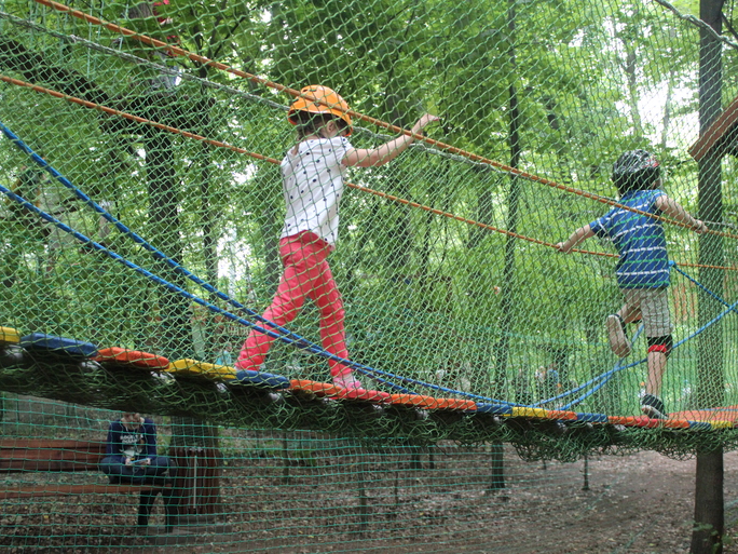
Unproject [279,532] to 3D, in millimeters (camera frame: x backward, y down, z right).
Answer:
(-4515, 1711, -595)

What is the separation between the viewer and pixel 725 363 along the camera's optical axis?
3473 mm

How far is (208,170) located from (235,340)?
2.28 ft

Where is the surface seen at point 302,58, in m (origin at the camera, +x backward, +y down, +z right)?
(-3.28, -1.06, -0.32)

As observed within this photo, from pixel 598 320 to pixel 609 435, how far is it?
58 cm

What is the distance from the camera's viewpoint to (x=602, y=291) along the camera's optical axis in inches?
123

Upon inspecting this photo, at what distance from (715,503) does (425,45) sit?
3.68 meters

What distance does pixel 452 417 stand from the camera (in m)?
2.29

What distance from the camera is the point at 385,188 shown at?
2862 millimetres

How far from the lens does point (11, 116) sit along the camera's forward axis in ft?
7.14

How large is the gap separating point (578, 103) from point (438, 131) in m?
0.91

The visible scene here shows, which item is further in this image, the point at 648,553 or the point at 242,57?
the point at 648,553

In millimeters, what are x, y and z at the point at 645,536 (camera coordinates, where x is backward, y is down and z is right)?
(-5272, 2049, 2189)

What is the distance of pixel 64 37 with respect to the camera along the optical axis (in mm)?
2051

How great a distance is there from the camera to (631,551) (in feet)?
16.0

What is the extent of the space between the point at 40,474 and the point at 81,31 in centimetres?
302

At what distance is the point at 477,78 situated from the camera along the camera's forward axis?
315 cm

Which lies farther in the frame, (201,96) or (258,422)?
(201,96)

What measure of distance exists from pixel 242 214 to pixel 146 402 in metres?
1.06

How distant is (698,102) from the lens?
12.5 feet

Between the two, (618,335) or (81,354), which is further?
(618,335)

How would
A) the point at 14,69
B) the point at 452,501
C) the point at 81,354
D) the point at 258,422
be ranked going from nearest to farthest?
the point at 81,354
the point at 258,422
the point at 14,69
the point at 452,501

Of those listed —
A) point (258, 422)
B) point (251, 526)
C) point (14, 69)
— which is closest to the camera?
point (258, 422)
